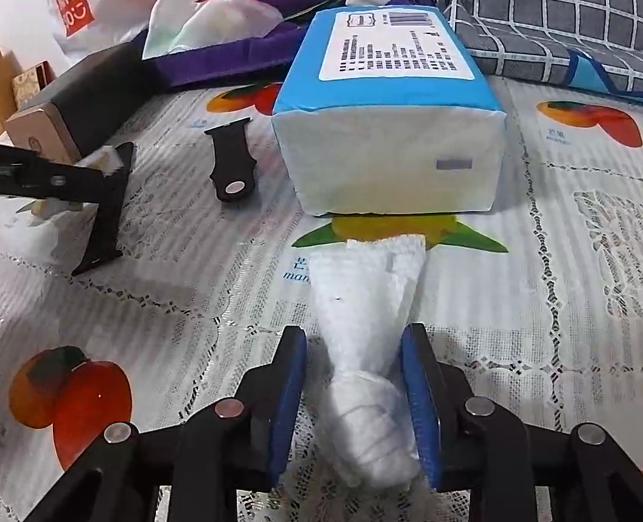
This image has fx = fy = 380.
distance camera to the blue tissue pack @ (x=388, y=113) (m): 0.124
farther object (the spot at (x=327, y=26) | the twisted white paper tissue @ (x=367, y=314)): spot at (x=327, y=26)
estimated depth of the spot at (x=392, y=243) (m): 0.146
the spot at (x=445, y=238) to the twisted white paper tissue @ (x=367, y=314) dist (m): 0.052
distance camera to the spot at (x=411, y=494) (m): 0.091
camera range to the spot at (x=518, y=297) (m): 0.127
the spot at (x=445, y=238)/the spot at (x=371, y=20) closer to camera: spot at (x=445, y=238)
